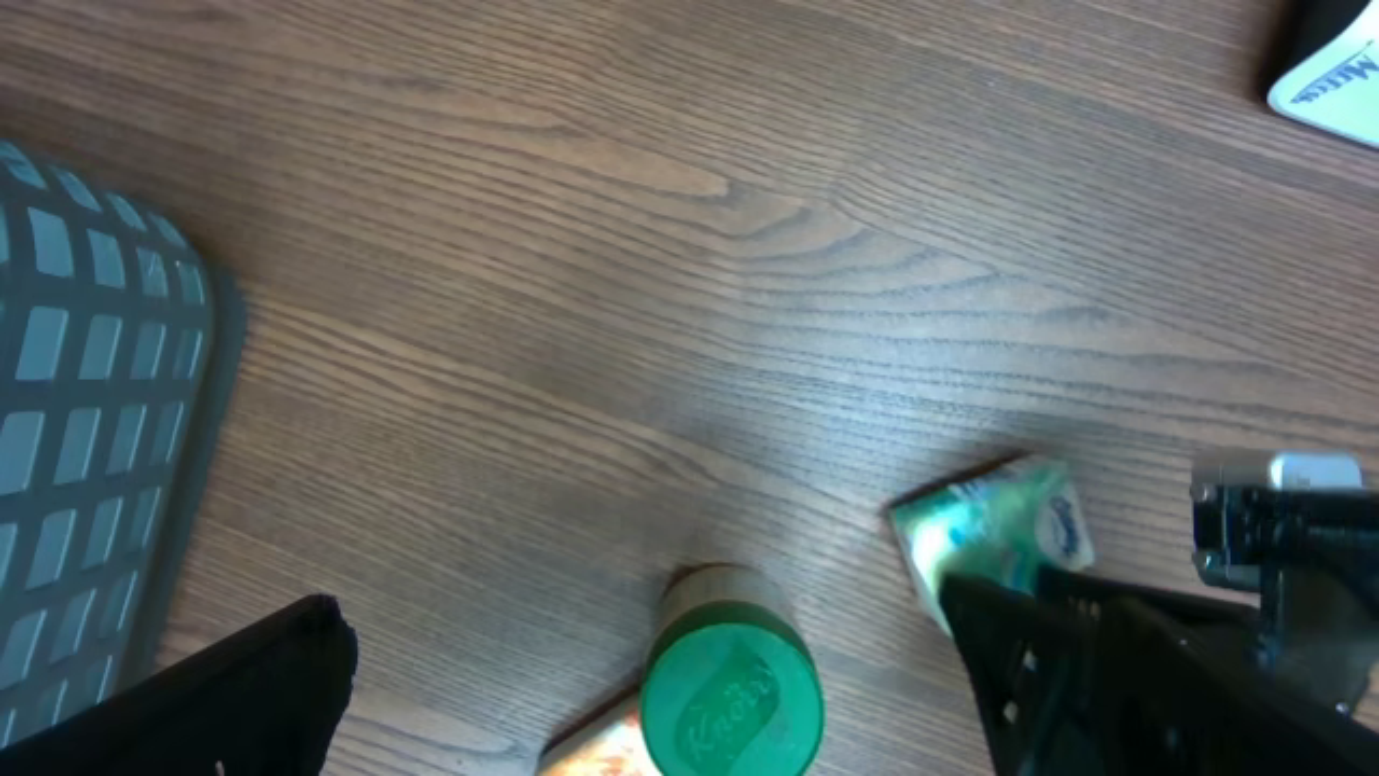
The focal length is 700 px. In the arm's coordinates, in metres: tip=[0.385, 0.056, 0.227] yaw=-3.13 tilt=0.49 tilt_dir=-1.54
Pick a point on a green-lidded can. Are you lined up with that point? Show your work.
Green-lidded can: pixel (729, 688)
Spot straight below the gripper: (693, 476)
Error right in the picture ≈ 0.014 m
Error up in the picture ≈ -0.065 m
Picture right, in the arm's axes = (cos(yaw), sin(yaw)) = (cos(-3.13), sin(-3.13)) = (-1.000, -0.012)
Picture up, in the arm's axes = (-sin(yaw), cos(yaw)) = (0.012, -1.000)
Move = error right * picture right + error up * picture up = 0.014 * (-1.000, -0.012) + (-0.065) * (0.012, -1.000) = (-0.015, 0.065) m
Goal = tip + move = (0.385, 0.056) + (-0.015, 0.065) = (0.370, 0.121) m
Distance to move = sqrt((-0.015)^2 + 0.065^2) = 0.067 m
Lined up (within 0.02 m)? 0.067 >= 0.02, so no
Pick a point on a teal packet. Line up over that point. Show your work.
Teal packet: pixel (987, 527)
Spot straight below the gripper: (693, 476)
Error right in the picture ≈ 0.126 m
Error up in the picture ≈ -0.017 m
Picture right, in the arm's axes = (cos(yaw), sin(yaw)) = (cos(-3.13), sin(-3.13)) = (-1.000, -0.012)
Picture up, in the arm's axes = (-sin(yaw), cos(yaw)) = (0.012, -1.000)
Move = error right * picture right + error up * picture up = 0.126 * (-1.000, -0.012) + (-0.017) * (0.012, -1.000) = (-0.126, 0.015) m
Goal = tip + move = (0.385, 0.056) + (-0.126, 0.015) = (0.259, 0.071) m
Distance to move = sqrt((-0.126)^2 + 0.015^2) = 0.127 m
Already lined up (within 0.02 m)? 0.127 >= 0.02, so no
